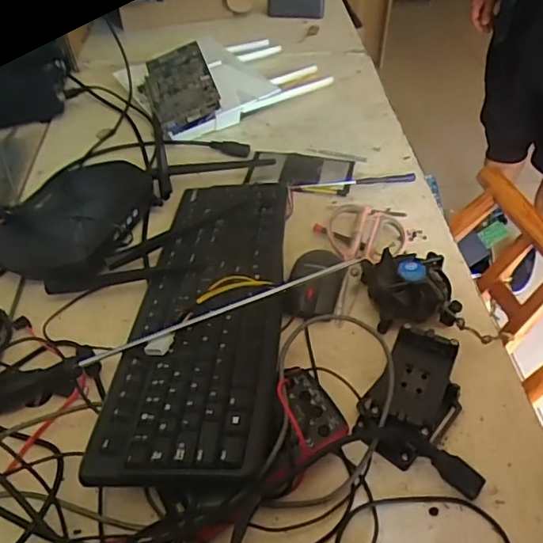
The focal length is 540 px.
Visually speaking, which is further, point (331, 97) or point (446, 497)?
point (331, 97)

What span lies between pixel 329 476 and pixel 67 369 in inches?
10.26

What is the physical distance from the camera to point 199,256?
1.976 feet

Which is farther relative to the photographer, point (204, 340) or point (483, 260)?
point (483, 260)

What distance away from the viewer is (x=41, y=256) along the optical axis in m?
0.625

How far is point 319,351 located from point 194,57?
0.455m

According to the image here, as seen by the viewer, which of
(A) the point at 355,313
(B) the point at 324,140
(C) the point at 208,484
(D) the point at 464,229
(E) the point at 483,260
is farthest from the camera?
(E) the point at 483,260

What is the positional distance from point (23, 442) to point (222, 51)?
59.6 centimetres

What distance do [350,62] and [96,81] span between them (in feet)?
1.372

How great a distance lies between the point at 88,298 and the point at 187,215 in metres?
0.153

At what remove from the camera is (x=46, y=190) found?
655mm

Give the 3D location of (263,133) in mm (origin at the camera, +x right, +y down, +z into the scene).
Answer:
(-11, -206, 810)

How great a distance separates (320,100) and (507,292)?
44.7cm

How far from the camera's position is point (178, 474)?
418mm

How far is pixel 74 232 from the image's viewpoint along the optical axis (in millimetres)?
617

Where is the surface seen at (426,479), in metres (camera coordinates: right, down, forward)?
(0.138, 0.185, 0.484)

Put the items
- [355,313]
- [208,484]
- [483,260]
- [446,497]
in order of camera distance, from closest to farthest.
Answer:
[208,484]
[446,497]
[355,313]
[483,260]

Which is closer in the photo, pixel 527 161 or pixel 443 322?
pixel 443 322

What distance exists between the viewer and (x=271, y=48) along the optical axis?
0.867 meters

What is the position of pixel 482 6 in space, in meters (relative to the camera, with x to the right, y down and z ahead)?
(0.464, -0.582, 1.192)

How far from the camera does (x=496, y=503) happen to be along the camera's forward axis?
18.65 inches

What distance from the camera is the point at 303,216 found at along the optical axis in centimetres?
72.7

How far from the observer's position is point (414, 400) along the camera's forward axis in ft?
1.737
